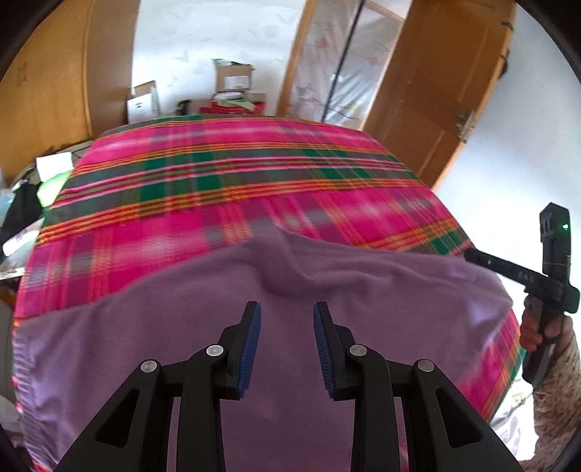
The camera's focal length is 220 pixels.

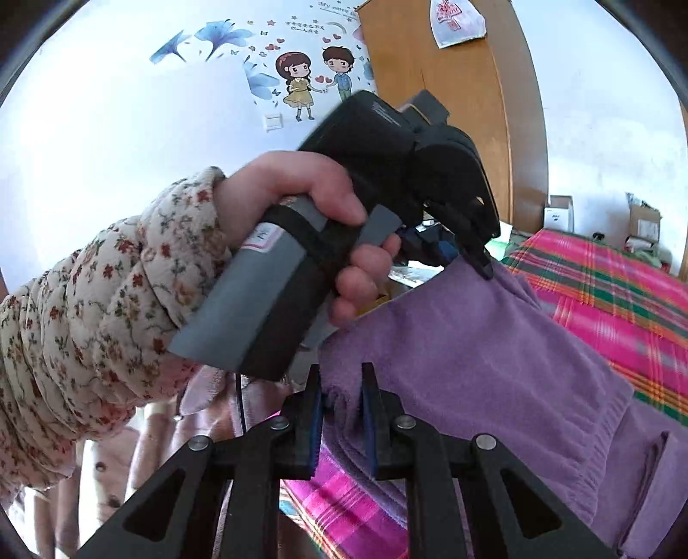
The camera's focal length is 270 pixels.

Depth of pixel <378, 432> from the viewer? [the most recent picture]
2.9 inches
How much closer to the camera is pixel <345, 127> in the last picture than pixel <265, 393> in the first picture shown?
1.0 inches
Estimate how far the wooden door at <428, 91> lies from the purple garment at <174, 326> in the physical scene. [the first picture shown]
58.1 inches
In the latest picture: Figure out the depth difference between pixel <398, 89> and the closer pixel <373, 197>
36.8 inches
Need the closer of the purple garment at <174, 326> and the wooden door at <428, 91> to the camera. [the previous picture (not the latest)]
The purple garment
